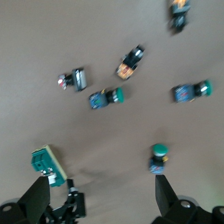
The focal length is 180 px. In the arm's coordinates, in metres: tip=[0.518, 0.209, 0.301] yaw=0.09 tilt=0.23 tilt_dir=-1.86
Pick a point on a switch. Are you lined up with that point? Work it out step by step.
Switch: pixel (48, 167)
Going straight down, the gripper lands at: (119, 100)
Gap right in the picture ≈ -0.189 m
Gap up in the picture ≈ -0.183 m
Picture right, in the arm's axes = (cos(yaw), sin(yaw)) = (cos(0.09), sin(0.09)) = (0.996, 0.090)
Picture up, in the arm's axes = (-sin(yaw), cos(yaw)) = (-0.090, 0.996)
Move = gap right × picture right + gap up × picture up = -0.189 × (0.996, 0.090) + (-0.183) × (-0.090, 0.996) = (-0.172, -0.199) m
New position = tip + move = (0.518, 0.209) + (-0.172, -0.199) = (0.346, 0.010) m
Distance to move = √((-0.172)² + (-0.199)²) = 0.263 m
Lined up (within 0.02 m)? 0.263 ≥ 0.02, so no
